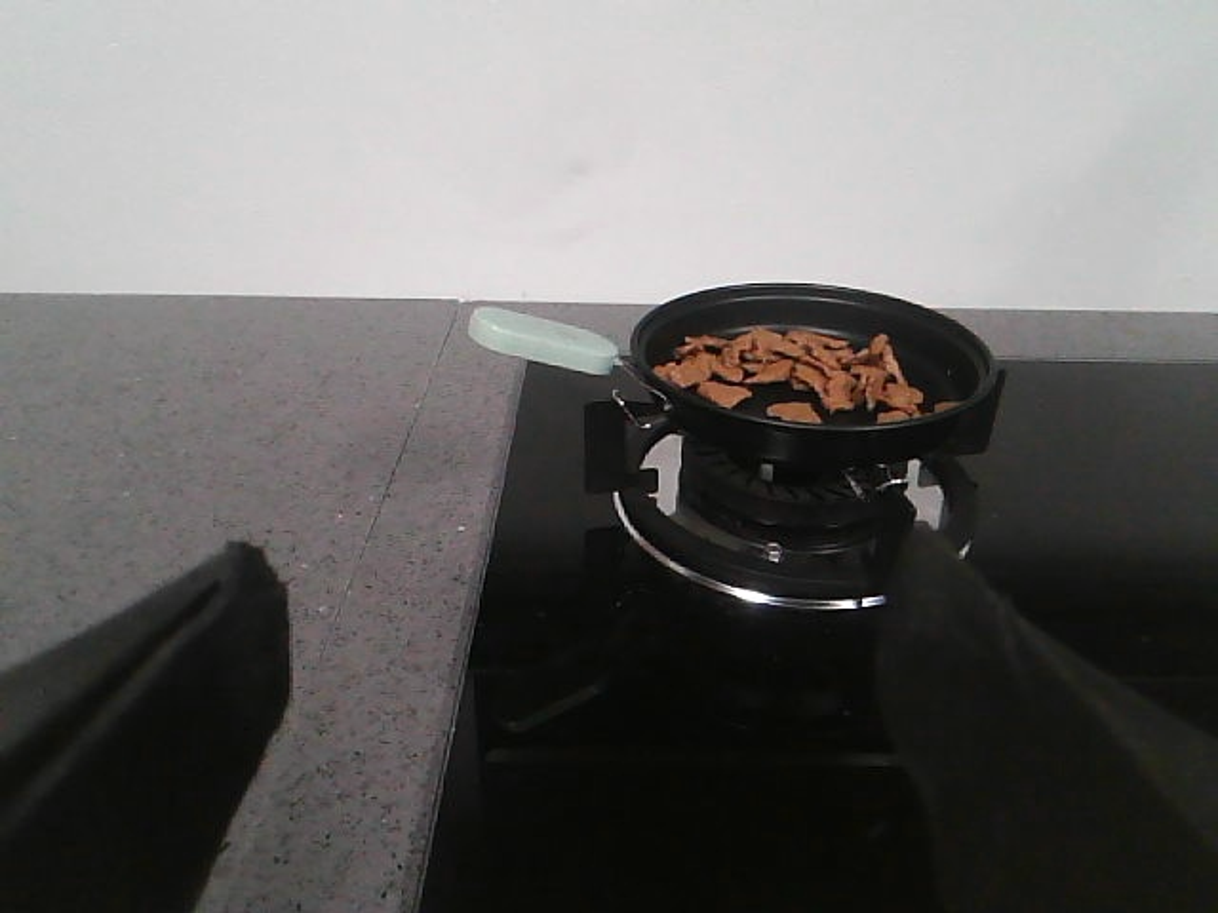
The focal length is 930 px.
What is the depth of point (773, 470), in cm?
42.5
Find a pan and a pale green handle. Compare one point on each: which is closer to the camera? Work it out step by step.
Pan: pixel (944, 360), depth ≈ 45.3 cm
Pale green handle: pixel (530, 337), depth ≈ 37.8 cm
Comparison: 37.8 < 45.3
Closer: pale green handle
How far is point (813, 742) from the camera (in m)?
0.339
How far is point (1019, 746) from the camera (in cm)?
8.2
